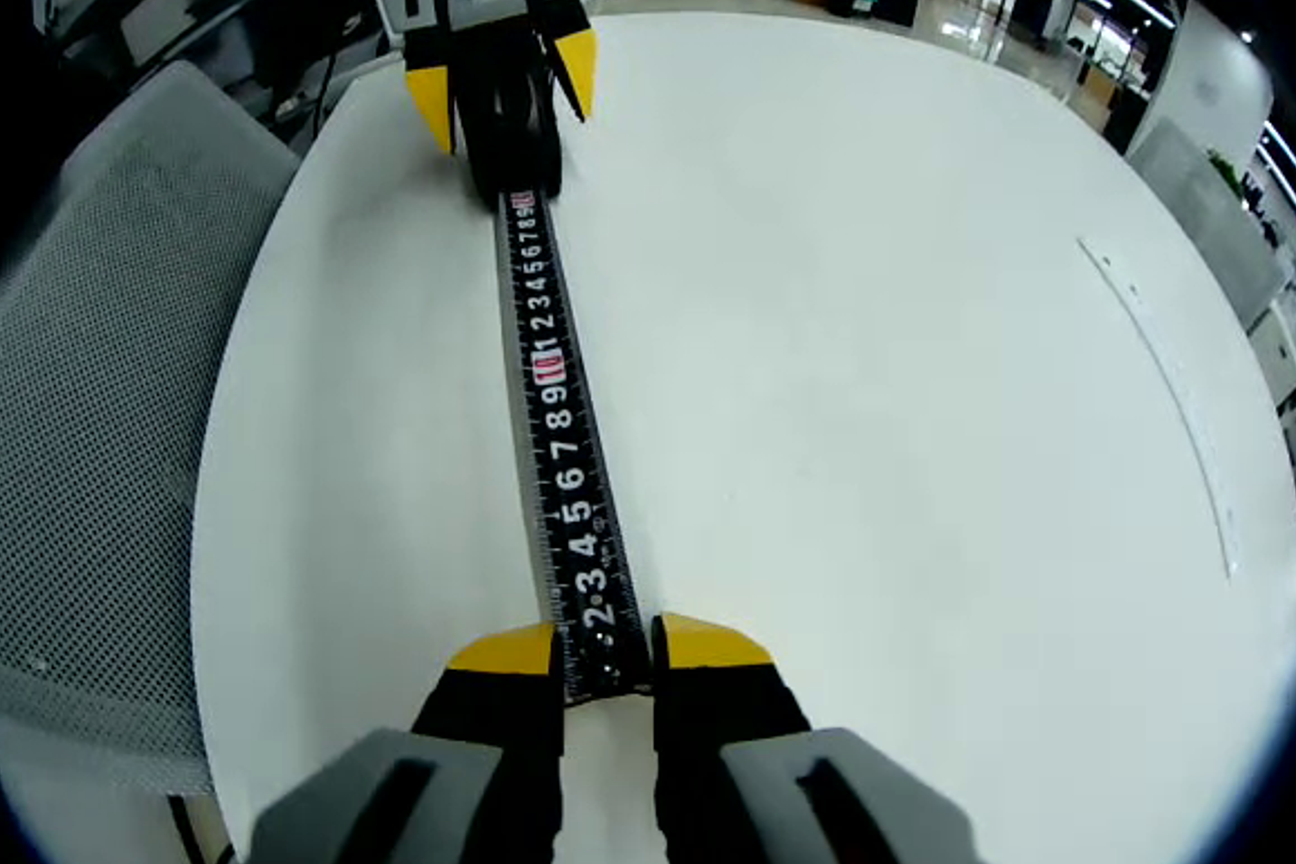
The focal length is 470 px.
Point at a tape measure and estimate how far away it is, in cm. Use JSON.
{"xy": [576, 538], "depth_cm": 12.6}
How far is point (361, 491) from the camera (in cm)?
15.3
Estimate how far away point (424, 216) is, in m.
0.228
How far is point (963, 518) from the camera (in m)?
0.137
